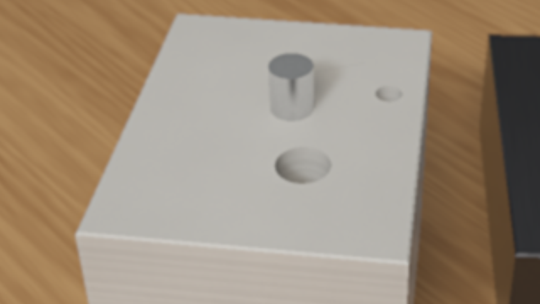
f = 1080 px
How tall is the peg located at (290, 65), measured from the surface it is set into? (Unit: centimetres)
1.2 cm
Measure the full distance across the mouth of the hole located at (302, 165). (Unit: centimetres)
1.2 cm
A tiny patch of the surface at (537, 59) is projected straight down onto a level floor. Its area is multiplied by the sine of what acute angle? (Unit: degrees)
90°
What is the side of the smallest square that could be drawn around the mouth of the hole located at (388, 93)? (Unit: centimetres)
0.6 cm
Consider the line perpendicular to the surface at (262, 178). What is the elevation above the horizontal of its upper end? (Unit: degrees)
90°
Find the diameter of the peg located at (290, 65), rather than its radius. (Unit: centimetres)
1.0 cm
